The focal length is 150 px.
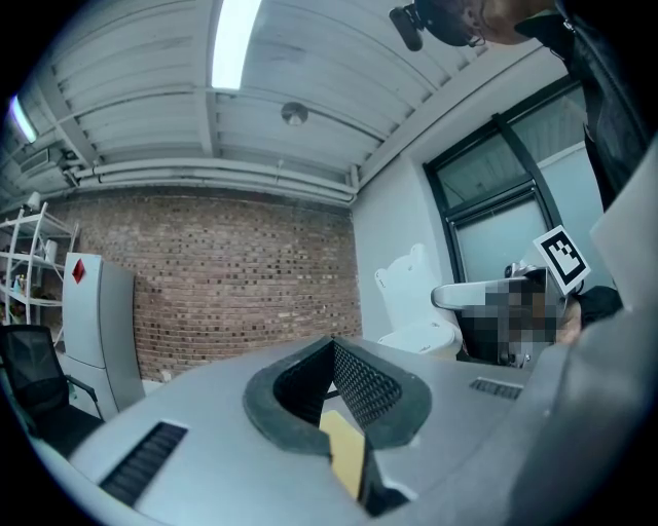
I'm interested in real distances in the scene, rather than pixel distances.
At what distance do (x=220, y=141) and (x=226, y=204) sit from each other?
708mm

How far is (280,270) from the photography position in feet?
5.290

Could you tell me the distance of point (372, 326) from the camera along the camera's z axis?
5.644ft

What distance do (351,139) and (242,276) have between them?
1844 millimetres

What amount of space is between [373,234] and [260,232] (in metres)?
1.293

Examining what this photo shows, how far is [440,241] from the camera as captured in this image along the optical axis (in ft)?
3.791

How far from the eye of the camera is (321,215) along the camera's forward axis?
1994 millimetres

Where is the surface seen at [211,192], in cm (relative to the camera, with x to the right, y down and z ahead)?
(-134.7, -78.0, 141.7)

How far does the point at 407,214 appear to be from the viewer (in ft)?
4.454

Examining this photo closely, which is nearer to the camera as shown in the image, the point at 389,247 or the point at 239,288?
the point at 239,288

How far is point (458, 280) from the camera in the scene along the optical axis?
1.106 meters

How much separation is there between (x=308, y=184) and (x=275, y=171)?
1.339ft

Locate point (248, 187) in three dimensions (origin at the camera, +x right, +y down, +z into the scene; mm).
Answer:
(-950, -857, 1575)

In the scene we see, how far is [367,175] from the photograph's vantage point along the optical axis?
1.723m

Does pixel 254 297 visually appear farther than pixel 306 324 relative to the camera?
No

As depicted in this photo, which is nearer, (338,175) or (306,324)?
(306,324)

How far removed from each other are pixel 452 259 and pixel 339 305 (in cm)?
130.0

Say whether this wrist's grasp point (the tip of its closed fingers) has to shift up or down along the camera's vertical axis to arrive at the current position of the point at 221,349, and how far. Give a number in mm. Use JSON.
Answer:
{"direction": "down", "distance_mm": 790}

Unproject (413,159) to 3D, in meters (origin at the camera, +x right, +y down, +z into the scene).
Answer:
(0.868, -1.063, 1.334)

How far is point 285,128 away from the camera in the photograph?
122.3 centimetres

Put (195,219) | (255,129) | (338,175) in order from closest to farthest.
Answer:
(255,129) → (195,219) → (338,175)

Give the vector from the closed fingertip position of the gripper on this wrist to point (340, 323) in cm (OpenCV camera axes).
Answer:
(11.6, 69.2, 168.1)

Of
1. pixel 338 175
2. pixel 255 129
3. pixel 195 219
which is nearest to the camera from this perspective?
pixel 255 129

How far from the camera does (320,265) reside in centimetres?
183.5

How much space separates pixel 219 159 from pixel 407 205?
183.9cm

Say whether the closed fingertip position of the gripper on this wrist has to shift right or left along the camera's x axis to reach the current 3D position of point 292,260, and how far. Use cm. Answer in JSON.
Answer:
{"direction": "left", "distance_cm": 43.1}

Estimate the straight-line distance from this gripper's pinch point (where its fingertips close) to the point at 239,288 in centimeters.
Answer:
158.2
